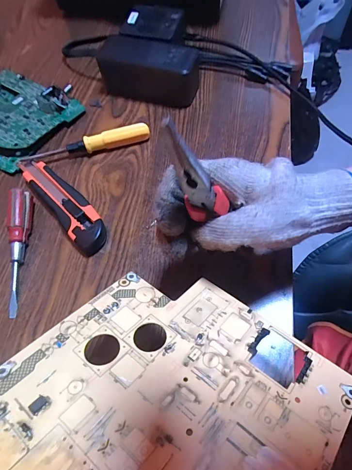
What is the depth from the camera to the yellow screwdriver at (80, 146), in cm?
38.4
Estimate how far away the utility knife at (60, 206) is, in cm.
34.7
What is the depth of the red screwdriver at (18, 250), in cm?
31.9
